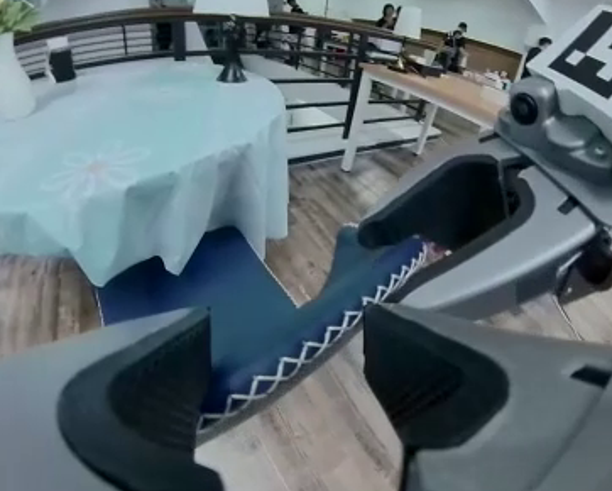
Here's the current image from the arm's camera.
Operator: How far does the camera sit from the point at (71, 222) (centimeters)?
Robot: 23.8 cm.
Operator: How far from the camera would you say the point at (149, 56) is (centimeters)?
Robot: 92.0 cm.
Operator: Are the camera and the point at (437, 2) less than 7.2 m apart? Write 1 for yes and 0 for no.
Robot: 1
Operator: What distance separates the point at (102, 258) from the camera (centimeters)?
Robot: 28.7 cm.
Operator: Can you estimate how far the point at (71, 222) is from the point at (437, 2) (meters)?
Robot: 7.068 m.
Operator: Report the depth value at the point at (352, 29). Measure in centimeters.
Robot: 123.5 cm.
